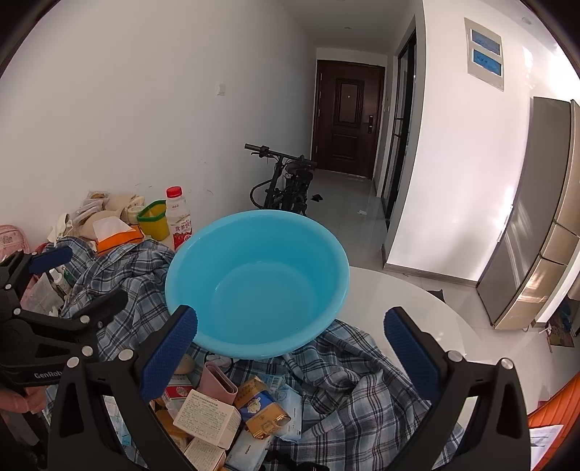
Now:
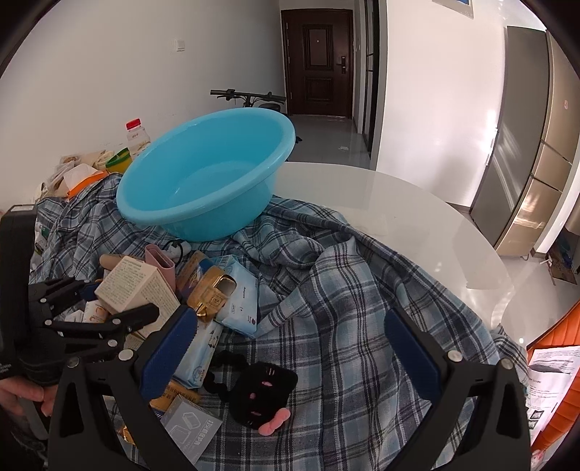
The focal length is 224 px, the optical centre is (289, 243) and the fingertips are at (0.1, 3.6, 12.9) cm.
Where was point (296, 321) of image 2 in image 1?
[330, 431]
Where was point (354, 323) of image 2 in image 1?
[373, 437]
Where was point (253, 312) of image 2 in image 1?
[299, 425]
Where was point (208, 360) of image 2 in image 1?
[263, 458]
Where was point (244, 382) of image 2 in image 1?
out of view
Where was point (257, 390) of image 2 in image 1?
out of view
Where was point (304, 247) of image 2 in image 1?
[343, 377]
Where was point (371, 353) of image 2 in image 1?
[380, 453]
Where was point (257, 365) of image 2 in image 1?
[303, 465]
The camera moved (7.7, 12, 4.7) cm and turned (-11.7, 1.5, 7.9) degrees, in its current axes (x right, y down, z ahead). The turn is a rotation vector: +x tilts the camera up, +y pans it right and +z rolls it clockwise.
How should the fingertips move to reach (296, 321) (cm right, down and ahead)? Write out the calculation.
In image 1: (330, 431)
Lens distortion: too large to triangulate
Estimated depth: about 23.7 cm
Right of the camera: about 0.8 cm
Down from the camera: about 8.6 cm
Offset = (right, down, depth) - fingertips = (0.8, 8.6, 23.7) - (0.1, 3.6, 12.9) = (0.7, 5.0, 10.8) cm
Between the fingers? no
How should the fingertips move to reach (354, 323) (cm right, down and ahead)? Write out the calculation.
In image 1: (373, 437)
Lens distortion: too large to triangulate
Estimated depth: about 20.8 cm
Right of the camera: about 6.5 cm
Down from the camera: about 8.0 cm
Offset = (right, down, depth) - fingertips = (6.5, 8.0, 20.8) - (0.1, 3.6, 12.9) = (6.4, 4.4, 7.9) cm
Between the fingers? no
